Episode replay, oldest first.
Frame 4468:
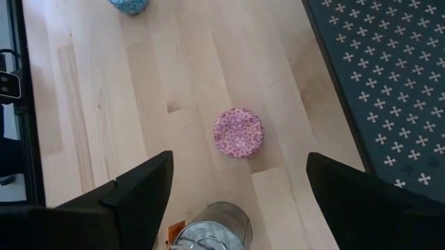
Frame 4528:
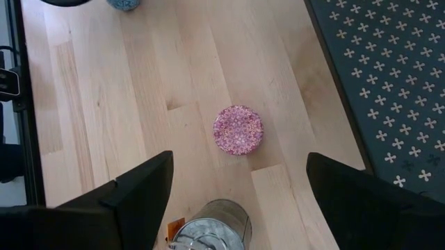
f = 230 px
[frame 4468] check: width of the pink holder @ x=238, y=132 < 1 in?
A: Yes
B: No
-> B
